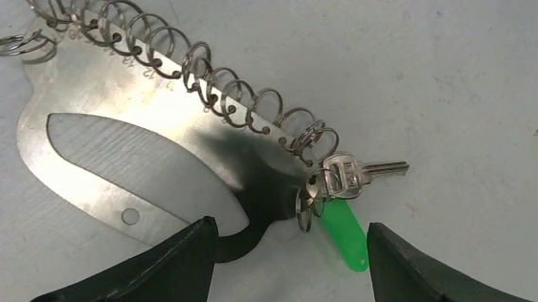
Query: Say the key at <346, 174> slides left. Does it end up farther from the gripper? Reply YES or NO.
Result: NO.
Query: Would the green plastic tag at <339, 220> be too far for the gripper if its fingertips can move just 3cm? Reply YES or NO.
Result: YES.
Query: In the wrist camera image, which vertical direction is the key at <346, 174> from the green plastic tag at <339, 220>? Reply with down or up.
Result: Up.
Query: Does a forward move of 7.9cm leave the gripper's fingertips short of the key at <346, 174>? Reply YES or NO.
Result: NO.
